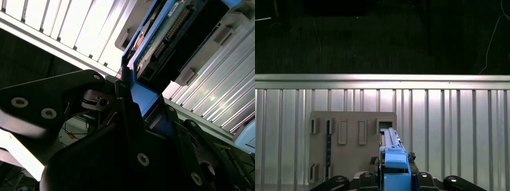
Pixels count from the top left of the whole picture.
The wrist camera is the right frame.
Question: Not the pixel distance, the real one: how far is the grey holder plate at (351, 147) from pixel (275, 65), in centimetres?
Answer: 117.9 cm

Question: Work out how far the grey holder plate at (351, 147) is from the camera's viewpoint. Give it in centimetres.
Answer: 36.9 cm

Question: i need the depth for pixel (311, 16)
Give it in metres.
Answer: 1.214 m

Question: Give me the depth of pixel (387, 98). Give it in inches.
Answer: 15.2 in

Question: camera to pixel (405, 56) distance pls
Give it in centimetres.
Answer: 120.7 cm

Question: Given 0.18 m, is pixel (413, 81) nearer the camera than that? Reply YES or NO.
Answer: NO

